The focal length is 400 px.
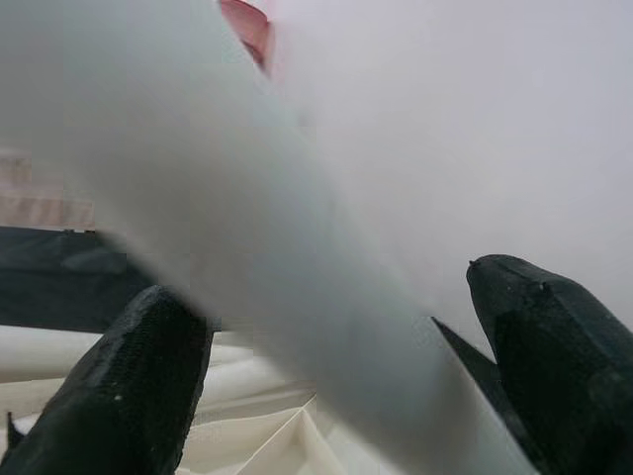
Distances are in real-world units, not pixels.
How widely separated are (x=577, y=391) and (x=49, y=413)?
7.9 cm

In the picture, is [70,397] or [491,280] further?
[491,280]

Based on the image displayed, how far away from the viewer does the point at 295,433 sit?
322 millimetres

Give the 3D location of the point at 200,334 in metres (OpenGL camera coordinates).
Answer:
(-0.024, -0.019, -0.079)

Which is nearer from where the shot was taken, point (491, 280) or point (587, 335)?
point (587, 335)

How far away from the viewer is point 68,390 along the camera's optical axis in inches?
2.38

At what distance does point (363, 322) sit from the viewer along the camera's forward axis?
0.260 feet

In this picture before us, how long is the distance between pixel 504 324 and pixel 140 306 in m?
0.07

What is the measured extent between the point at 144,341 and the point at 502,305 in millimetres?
67

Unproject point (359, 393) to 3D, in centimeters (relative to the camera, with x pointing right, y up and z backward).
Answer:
(0.7, -2.9, -7.6)

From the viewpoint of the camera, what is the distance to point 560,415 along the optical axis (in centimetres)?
6.5

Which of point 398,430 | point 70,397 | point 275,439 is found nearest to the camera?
point 70,397

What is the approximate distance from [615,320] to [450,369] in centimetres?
3.6

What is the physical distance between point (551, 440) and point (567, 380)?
11 millimetres

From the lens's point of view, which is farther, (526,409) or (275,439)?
(275,439)

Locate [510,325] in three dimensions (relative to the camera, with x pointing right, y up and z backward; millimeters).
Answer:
(37, -17, -77)

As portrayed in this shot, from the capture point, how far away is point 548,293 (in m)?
0.07

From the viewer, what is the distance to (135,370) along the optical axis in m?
0.06

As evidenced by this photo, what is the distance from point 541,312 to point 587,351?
0.01 meters

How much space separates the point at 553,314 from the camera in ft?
0.22

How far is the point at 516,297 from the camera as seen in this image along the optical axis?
7.6 cm

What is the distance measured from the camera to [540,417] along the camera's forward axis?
0.228 ft

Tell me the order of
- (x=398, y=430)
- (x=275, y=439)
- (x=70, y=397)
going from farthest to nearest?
(x=275, y=439)
(x=398, y=430)
(x=70, y=397)
